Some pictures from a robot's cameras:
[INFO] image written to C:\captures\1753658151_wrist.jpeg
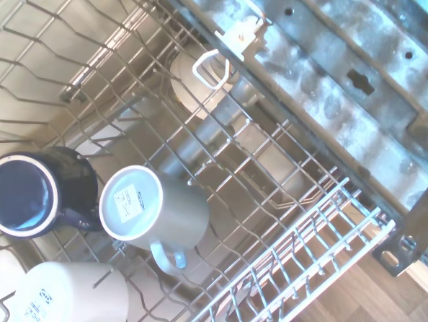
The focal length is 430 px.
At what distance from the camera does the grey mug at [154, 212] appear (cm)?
41.7 centimetres

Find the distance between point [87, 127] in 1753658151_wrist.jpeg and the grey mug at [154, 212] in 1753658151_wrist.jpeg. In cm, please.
19.8 centimetres

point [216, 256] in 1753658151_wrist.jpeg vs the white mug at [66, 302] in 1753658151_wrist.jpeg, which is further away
point [216, 256] in 1753658151_wrist.jpeg

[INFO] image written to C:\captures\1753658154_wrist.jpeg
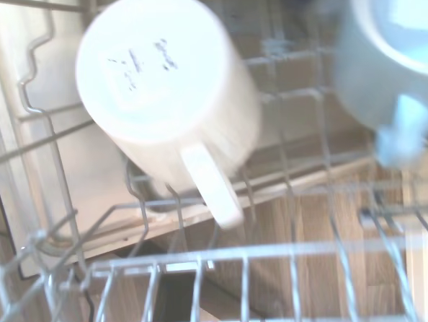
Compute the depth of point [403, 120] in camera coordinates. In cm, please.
22.9 centimetres

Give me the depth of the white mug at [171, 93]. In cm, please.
23.4 centimetres

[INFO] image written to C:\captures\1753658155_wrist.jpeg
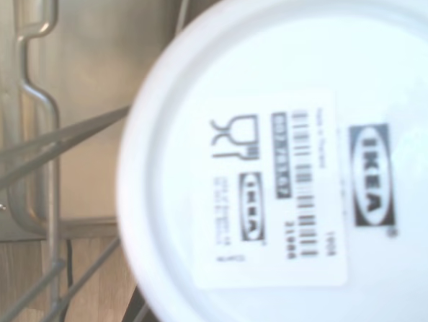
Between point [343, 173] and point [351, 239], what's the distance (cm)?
1.3 centimetres

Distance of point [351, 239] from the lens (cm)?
8.6 centimetres

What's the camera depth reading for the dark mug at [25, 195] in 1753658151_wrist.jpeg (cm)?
45.9 centimetres

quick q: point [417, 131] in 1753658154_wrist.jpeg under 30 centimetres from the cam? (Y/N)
Y

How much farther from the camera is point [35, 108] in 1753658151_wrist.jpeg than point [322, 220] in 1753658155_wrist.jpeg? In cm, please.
43.9 centimetres

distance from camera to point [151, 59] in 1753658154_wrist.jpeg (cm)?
23.8 centimetres

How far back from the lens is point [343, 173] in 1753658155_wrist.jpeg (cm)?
8.7 centimetres

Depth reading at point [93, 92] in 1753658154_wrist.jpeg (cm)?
23.8 centimetres

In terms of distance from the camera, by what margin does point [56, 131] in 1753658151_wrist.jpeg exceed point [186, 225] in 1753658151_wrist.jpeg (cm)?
10.2 centimetres

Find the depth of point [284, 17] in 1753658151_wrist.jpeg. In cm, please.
29.3 centimetres

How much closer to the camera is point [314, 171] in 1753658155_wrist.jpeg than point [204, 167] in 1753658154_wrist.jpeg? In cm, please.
15.2 centimetres

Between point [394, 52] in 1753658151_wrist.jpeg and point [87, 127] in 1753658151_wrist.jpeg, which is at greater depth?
point [87, 127] in 1753658151_wrist.jpeg

